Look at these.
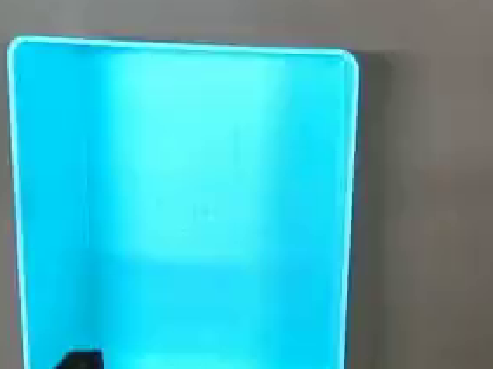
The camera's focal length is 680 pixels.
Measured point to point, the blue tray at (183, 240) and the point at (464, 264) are 0.245 metres apart.
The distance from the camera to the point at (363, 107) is 0.549 metres.
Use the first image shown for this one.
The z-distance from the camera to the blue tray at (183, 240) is 0.604 metres.
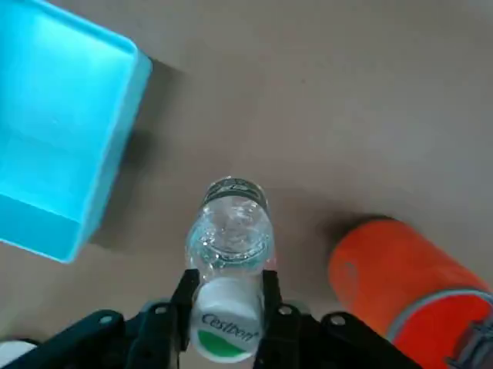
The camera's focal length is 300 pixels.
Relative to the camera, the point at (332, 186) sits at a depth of 0.516 metres.
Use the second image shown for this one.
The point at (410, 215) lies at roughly 0.535 metres from the camera.
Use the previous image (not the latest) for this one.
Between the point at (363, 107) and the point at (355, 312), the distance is 0.183 metres.
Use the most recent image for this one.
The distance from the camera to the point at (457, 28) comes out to 0.452 metres.
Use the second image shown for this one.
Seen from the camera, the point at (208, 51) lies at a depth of 0.450 metres.
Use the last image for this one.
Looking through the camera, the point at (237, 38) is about 0.446 metres away.
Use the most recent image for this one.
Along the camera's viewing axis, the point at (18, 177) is 0.493 metres out.
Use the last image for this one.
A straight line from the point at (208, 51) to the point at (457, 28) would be 0.380 metres long.
